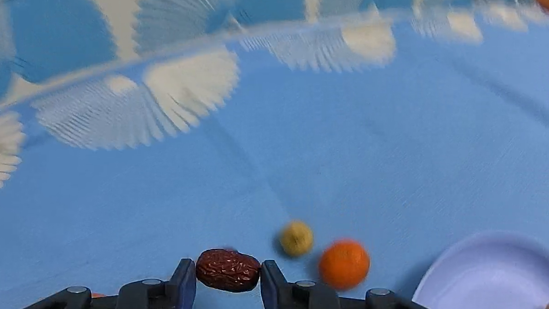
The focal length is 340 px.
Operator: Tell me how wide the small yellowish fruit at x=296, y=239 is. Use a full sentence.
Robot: The width of the small yellowish fruit at x=296, y=239 is 2.7 cm.
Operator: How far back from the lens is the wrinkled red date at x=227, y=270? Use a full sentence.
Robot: The estimated depth of the wrinkled red date at x=227, y=270 from the camera is 14.2 cm.
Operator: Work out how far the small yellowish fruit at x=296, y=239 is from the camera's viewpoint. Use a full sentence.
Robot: The distance between the lens and the small yellowish fruit at x=296, y=239 is 24.9 cm.
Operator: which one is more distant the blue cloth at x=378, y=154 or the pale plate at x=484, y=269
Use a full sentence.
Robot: Of the blue cloth at x=378, y=154 and the pale plate at x=484, y=269, the one farther from the camera is the blue cloth.
